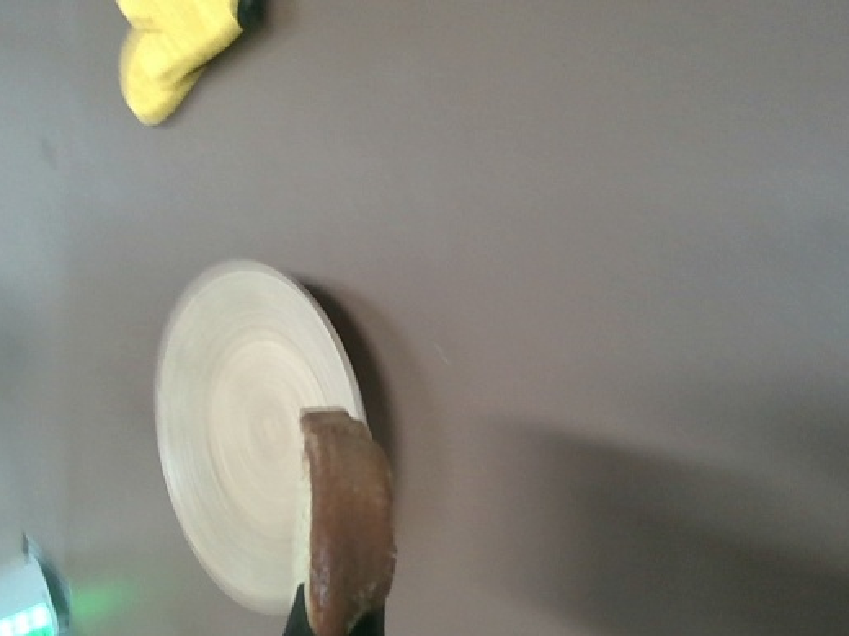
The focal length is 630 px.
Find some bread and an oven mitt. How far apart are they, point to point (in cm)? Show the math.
Bread: at (351, 558), depth ≈ 12.5 cm
Oven mitt: at (177, 33), depth ≈ 60.1 cm
Gap across the image ≈ 42.6 cm
Depth gap = 60.1 - 12.5 = 47.6 cm
Distance = √(gap across the image² + depth gap²) = √(42.6² + 47.6²) = 63.9 cm
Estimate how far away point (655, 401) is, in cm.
36.1
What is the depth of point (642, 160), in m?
0.355
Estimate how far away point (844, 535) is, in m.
0.306
